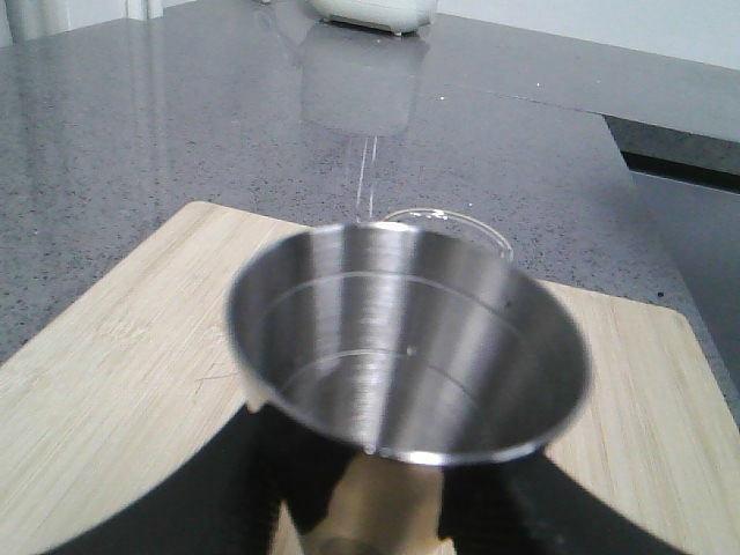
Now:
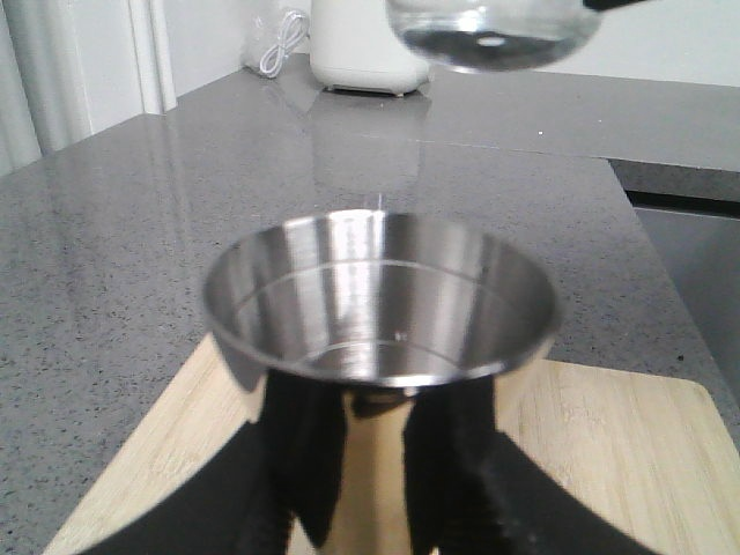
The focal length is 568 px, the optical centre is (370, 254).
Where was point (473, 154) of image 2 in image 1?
[468, 95]
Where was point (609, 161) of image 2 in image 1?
[605, 117]
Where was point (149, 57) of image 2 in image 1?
out of view
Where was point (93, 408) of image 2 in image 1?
[41, 276]
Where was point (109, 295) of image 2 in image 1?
[70, 175]
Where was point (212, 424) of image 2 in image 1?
[169, 297]
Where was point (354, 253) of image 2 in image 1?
moved
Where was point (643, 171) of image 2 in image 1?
[637, 131]
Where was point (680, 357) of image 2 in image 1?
[660, 294]
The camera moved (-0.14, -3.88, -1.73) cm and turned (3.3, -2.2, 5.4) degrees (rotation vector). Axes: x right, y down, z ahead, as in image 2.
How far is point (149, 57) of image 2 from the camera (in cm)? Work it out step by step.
In image 1: out of view, so can't triangulate
Estimated depth ≈ 77.0 cm
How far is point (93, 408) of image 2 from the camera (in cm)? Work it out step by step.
In image 1: (41, 276)
Lens distortion: small
Corrected for the turn = (41, 276) rotated by (-3.3, 2.2, -5.4) degrees = (73, 337)
Shift in y = 337 − 408 = -71 px
Pixels from centre = 337 − 254 = 83 px
Depth = (focal length × move down − pixels from centre × move ahead) / shift = (568 × (-3.88) − 83 × (-1.73)) / (-71) = (-2203.84 − (-143.59)) / (-71) = -2060.25 / (-71) = 29.0 cm
